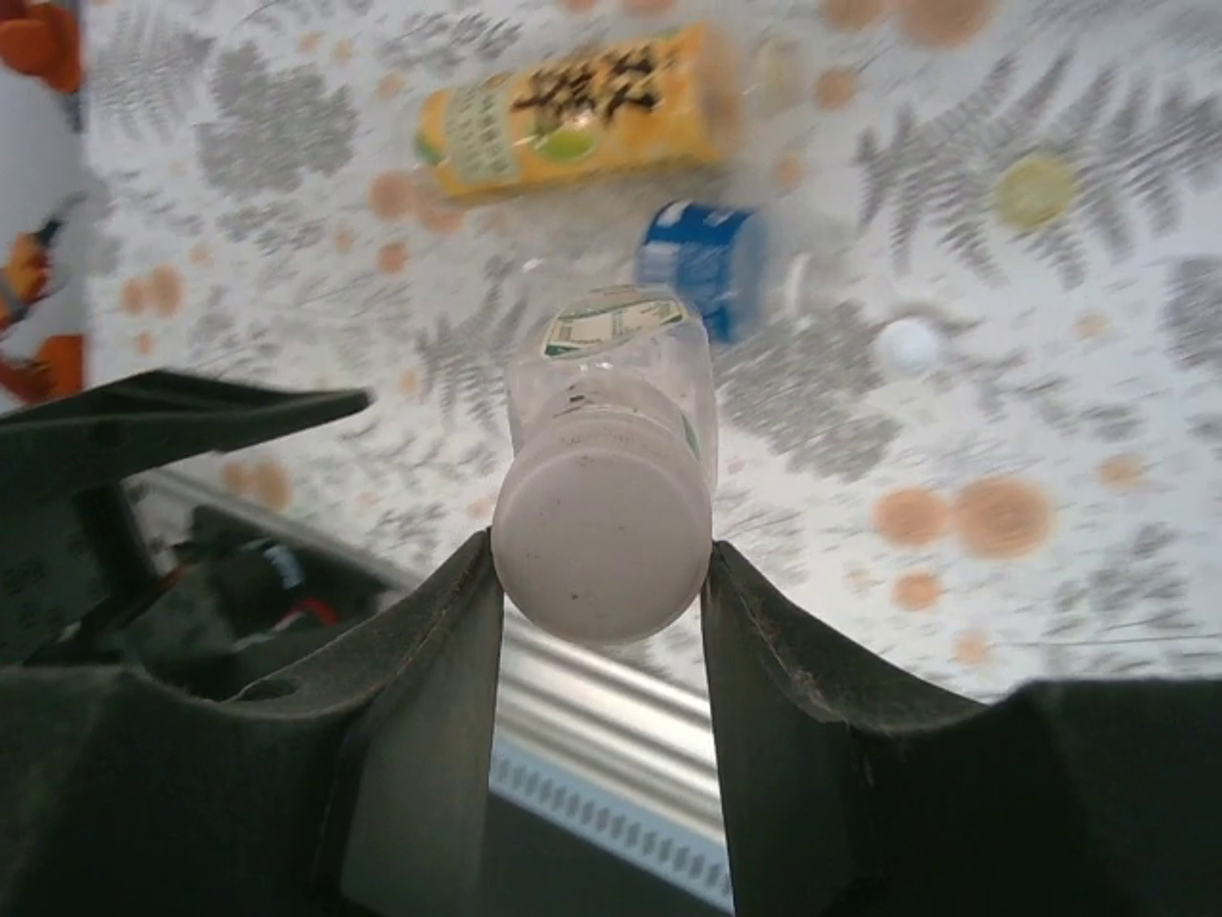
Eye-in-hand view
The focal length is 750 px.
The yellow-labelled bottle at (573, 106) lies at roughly 35 cm from the camera.
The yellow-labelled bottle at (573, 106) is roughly 5 cm across.
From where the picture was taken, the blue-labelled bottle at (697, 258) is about 34 cm away.
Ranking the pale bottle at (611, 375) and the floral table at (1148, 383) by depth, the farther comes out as the floral table.
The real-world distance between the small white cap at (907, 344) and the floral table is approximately 10 cm.
